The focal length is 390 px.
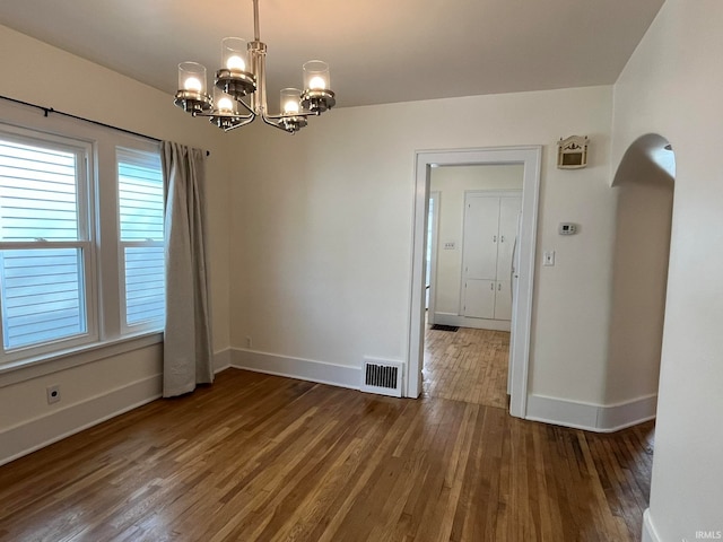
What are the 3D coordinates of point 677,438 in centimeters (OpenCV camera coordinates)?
(125, 67, 155)

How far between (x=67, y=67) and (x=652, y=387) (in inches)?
192

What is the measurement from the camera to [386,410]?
3.26 metres

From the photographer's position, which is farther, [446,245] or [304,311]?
[446,245]

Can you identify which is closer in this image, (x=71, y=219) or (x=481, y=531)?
(x=481, y=531)

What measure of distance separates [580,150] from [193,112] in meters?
2.63

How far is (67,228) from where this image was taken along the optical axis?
8.83 feet

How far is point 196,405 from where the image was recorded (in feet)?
10.6

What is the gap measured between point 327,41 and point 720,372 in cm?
244

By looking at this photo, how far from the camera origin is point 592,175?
9.53ft

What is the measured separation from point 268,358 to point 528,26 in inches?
138

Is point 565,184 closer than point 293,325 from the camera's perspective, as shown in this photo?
Yes

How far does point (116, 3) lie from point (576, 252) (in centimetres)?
329

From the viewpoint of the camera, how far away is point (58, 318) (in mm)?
2676

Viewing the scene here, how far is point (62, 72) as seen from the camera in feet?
8.39

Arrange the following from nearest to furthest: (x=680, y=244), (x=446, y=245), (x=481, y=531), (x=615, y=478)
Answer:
(x=680, y=244), (x=481, y=531), (x=615, y=478), (x=446, y=245)

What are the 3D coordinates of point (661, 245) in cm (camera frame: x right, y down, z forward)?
(228, -19, 297)

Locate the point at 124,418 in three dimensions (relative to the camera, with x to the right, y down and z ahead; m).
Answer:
(-1.81, 1.13, 2.99)

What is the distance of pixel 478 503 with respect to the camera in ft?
6.95

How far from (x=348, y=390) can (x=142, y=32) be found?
3.11 metres

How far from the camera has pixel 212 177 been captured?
3838 millimetres

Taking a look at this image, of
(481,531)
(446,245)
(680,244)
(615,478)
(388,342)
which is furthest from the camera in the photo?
(446,245)

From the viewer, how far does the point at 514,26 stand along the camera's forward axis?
7.00ft
